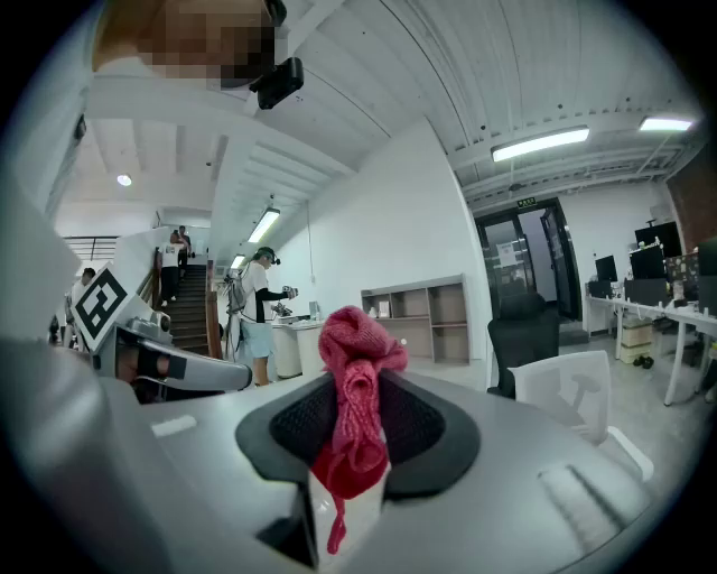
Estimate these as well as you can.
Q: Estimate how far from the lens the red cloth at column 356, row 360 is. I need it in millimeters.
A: 99 millimeters.
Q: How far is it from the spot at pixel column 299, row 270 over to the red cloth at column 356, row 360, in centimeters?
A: 266.0 centimeters.
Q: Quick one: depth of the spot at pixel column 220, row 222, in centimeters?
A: 219.4 centimeters.
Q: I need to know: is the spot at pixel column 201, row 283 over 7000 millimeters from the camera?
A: No.
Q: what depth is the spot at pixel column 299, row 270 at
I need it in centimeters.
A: 257.7 centimeters.
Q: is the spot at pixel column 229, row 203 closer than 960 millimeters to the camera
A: No.
